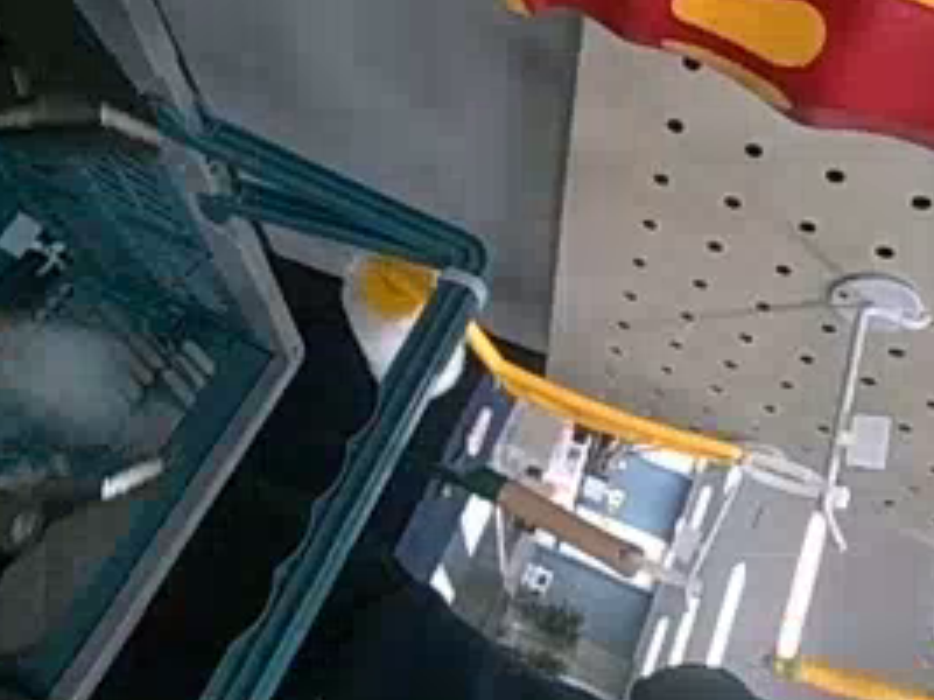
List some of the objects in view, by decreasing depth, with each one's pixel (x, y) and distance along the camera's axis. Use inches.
- white pegboard hook: [869, 302]; 11.8 in
- yellow handled tool: [397, 288]; 10.7 in

